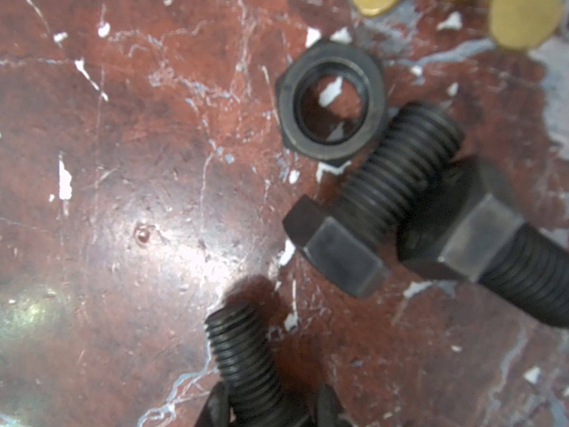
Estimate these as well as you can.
If the black bolt @ (534, 274) tows the black nut @ (329, 58) behind it, which way is the pair heading in the image, left or right?
right
If the gripper were directly over the black nut @ (329, 58) but should be over the black bolt @ (534, 274), which way should it shift to correct the error, left or right?
right
